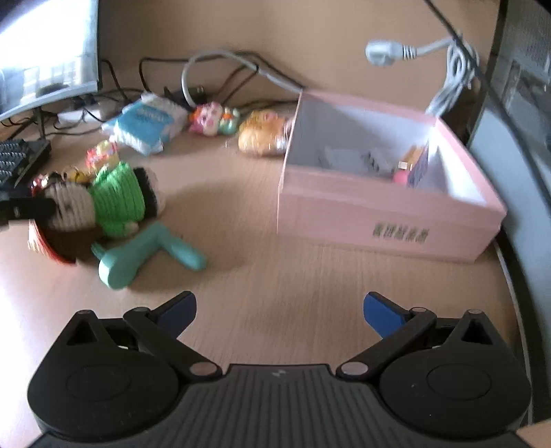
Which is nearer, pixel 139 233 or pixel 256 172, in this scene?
pixel 139 233

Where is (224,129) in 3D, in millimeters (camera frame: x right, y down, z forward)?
(-64, -142, 326)

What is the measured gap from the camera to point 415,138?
0.308 metres

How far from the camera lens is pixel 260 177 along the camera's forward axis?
0.910 feet

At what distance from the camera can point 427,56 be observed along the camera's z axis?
0.266 meters

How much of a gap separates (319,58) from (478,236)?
0.325 m

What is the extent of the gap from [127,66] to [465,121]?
61.0 cm

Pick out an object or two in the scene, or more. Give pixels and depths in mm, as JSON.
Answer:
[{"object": "desk", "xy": [276, 272], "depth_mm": 200}, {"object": "pink box", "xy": [386, 214], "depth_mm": 184}]

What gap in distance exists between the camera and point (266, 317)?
0.177m

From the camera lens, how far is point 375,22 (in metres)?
0.256

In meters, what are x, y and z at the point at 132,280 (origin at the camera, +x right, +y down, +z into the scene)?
(-0.114, 0.038, 0.188)

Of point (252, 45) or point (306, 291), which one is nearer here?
point (306, 291)

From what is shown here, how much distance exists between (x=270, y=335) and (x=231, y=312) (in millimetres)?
32

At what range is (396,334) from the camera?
0.071m

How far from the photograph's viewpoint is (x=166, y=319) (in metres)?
0.092

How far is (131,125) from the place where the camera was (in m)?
0.275

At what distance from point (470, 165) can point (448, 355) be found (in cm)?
25.3

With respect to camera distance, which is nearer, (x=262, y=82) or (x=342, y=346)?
(x=342, y=346)
